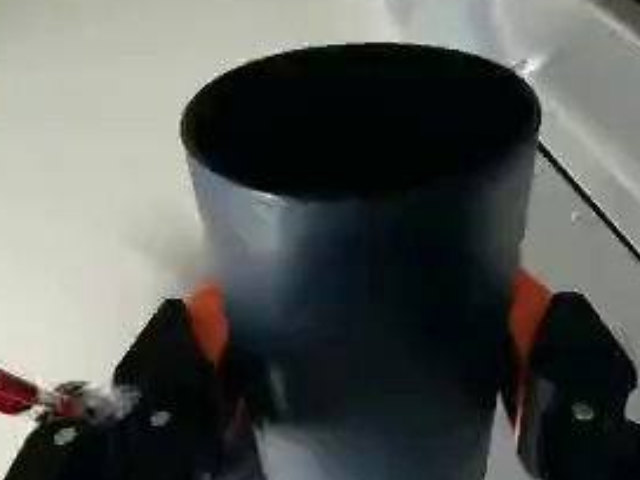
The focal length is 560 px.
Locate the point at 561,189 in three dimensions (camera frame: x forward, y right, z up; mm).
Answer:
(470, 209, 44)

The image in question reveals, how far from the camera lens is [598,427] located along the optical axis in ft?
0.39

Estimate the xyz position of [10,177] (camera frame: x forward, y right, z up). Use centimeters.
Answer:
(56.6, -29.7, 6.3)

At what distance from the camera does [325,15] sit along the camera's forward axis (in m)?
0.50

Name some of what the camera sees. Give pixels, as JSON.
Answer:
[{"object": "cup", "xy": [365, 340]}]

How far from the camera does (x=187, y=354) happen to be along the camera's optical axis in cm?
14.4

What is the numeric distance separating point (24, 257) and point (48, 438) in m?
0.58

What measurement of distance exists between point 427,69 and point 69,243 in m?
0.59

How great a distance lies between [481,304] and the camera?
10.7 cm

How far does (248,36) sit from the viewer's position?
506 millimetres

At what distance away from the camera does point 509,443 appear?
39.4 cm

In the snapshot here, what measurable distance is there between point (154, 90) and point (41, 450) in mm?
452

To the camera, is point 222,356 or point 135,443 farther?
point 222,356

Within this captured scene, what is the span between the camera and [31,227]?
61.5cm

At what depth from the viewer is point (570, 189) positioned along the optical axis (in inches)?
18.34

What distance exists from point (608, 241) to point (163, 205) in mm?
450
